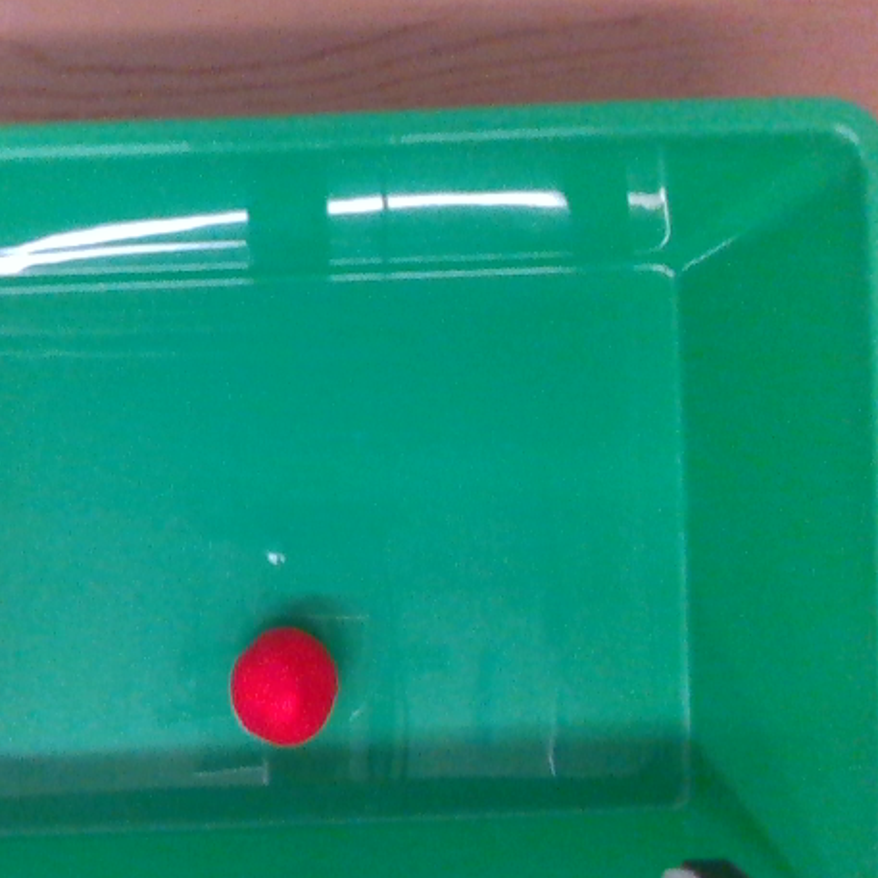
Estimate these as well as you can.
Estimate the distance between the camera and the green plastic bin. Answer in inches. That's 12.8 inches.
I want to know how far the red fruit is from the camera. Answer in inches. Depth: 12.4 inches.
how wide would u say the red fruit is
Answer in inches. Close to 1.1 inches.
